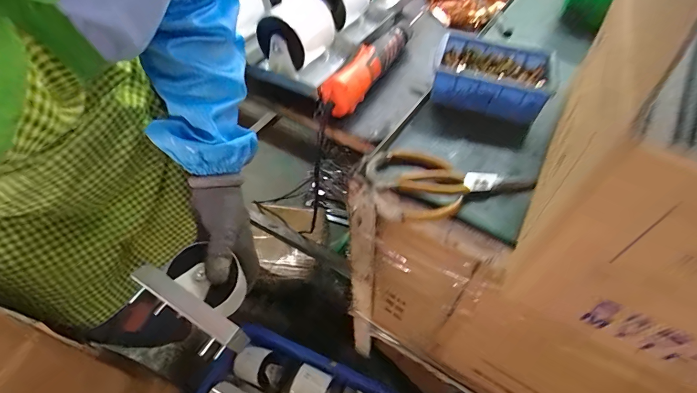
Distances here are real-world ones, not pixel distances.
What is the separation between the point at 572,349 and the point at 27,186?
610 millimetres

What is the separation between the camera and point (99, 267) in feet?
1.754

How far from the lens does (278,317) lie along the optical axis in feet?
3.636

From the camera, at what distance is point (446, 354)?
532 mm

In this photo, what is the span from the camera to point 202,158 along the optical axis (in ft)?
1.257

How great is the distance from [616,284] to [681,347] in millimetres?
58

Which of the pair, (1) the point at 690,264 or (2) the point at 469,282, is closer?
(1) the point at 690,264

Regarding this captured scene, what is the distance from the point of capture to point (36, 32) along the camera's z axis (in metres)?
0.212

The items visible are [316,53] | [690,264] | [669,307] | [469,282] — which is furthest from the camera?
[316,53]

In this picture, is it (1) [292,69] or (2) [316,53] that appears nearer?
(1) [292,69]

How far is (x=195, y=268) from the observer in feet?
1.233

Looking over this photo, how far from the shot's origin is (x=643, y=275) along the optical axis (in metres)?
0.197

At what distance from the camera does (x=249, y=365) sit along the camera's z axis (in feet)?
2.665

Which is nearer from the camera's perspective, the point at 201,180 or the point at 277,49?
the point at 201,180

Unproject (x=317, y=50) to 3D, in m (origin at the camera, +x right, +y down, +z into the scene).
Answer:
(-0.047, -0.223, 0.538)

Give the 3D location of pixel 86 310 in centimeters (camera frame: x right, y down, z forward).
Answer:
(-40.2, 17.5, 53.9)

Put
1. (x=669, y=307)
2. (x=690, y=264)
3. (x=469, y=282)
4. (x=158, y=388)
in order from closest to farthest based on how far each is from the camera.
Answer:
(x=690, y=264) → (x=669, y=307) → (x=469, y=282) → (x=158, y=388)

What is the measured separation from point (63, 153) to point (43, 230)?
0.151 meters

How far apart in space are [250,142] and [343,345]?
32.58 inches

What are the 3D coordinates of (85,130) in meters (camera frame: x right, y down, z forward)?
(-0.303, -0.076, 0.405)

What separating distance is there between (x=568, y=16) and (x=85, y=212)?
2.941 ft

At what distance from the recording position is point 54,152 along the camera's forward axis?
0.387 metres

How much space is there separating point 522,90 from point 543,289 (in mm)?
232
